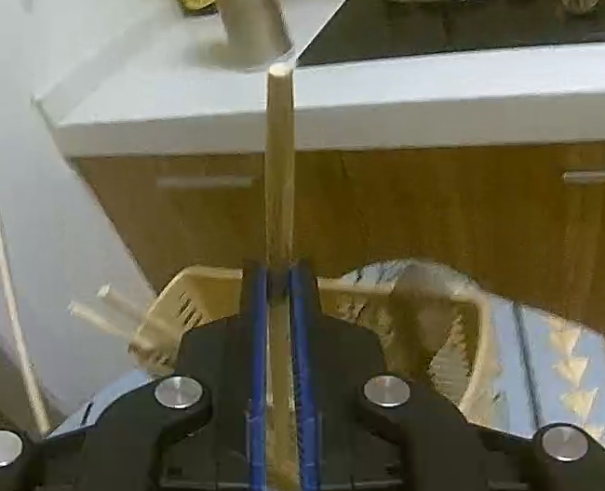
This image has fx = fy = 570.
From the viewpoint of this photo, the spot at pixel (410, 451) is 0.075 metres away.
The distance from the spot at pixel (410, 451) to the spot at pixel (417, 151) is 0.490 metres.
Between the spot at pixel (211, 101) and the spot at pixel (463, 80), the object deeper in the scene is the spot at pixel (211, 101).
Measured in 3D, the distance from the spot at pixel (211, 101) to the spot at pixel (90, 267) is 0.344 metres.
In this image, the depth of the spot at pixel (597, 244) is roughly 0.542 metres.
